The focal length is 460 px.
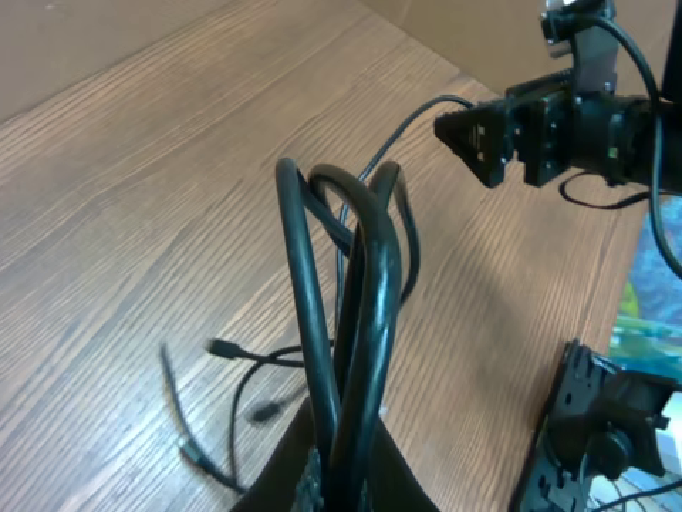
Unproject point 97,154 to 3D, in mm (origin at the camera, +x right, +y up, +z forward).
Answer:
(-306, 127, 580)

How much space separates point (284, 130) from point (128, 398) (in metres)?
0.42

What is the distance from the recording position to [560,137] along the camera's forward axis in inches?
13.53

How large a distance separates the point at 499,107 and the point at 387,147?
393 mm

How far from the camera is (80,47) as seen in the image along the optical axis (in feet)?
1.95

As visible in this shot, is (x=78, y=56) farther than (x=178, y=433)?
Yes

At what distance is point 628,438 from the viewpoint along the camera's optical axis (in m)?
0.41

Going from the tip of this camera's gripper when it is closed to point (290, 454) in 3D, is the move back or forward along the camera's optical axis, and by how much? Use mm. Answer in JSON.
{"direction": "back", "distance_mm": 27}

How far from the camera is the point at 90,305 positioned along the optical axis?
1.604 feet

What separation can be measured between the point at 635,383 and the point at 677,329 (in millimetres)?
766

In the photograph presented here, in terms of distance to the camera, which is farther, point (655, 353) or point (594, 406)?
point (655, 353)

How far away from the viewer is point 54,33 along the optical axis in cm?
55.3

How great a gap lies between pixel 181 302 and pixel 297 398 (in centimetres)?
16.8

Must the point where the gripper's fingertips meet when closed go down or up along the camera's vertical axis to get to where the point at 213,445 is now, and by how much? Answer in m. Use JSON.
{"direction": "down", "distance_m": 0.153}

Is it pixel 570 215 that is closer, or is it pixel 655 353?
pixel 570 215

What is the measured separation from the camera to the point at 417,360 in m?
0.56

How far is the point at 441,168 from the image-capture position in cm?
73.7

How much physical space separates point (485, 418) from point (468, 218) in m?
0.29

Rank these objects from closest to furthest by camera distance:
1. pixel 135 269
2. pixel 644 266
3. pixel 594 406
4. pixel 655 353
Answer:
pixel 594 406
pixel 135 269
pixel 644 266
pixel 655 353

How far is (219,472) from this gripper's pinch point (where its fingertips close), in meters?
0.41

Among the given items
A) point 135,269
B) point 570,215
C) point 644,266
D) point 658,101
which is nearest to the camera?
point 658,101

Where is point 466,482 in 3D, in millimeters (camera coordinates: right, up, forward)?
(139, -250, 506)

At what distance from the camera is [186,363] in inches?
19.16

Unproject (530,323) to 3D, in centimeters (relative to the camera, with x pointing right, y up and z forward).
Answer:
(26.3, -9.4, 63.6)

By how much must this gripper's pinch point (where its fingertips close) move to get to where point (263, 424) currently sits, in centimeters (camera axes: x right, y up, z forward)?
(-8.0, -14.1, 38.3)

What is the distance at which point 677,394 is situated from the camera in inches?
16.18

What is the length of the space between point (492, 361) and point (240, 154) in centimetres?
43.6
